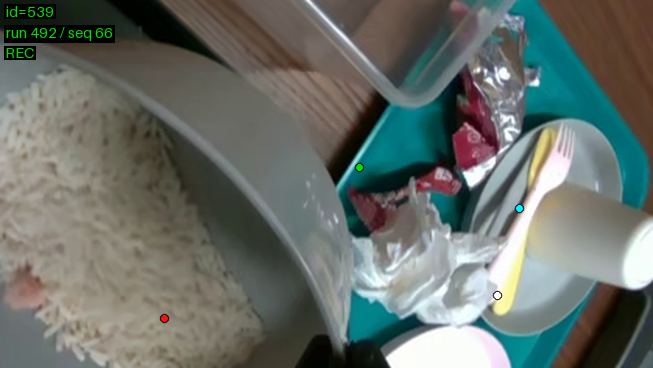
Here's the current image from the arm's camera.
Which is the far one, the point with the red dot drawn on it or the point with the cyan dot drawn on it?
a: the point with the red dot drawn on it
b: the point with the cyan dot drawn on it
b
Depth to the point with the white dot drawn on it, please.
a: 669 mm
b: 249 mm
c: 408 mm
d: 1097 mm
c
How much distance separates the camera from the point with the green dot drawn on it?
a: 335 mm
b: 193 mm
a
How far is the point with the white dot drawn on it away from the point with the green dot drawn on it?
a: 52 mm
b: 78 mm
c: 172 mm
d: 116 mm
c
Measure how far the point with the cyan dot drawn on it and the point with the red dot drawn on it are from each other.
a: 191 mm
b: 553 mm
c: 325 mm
c
